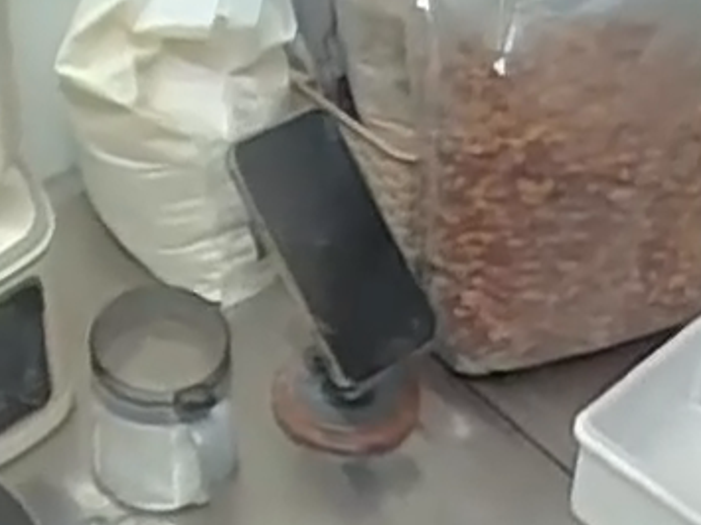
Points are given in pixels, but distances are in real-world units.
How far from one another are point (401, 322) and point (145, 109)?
0.216 meters

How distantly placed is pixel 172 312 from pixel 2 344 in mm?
105

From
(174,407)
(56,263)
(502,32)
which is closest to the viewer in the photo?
(174,407)

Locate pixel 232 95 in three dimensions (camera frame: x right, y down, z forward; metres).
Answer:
(-0.080, -0.112, 0.939)

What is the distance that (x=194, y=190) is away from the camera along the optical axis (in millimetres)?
920

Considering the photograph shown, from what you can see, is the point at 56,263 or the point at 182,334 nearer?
the point at 182,334

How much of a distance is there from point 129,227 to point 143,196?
0.109ft

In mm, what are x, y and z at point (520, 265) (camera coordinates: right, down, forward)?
(104, 1, 882)

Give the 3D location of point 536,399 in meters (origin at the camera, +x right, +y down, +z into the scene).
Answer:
(0.119, 0.088, 0.927)

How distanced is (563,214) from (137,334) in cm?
26.9

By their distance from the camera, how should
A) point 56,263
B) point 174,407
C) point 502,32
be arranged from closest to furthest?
point 174,407 < point 502,32 < point 56,263

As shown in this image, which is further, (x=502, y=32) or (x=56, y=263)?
(x=56, y=263)

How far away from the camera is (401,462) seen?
3.028 ft

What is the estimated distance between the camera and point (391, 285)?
2.769ft

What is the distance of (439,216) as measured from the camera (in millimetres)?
880

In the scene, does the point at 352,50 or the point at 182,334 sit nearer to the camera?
the point at 182,334

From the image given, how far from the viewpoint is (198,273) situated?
0.966 m

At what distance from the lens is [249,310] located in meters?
0.960

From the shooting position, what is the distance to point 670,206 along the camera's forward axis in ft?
2.918

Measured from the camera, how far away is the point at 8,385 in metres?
0.847

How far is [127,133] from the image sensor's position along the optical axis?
2.958ft

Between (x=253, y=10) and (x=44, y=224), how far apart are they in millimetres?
199

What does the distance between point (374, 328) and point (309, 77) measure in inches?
9.15
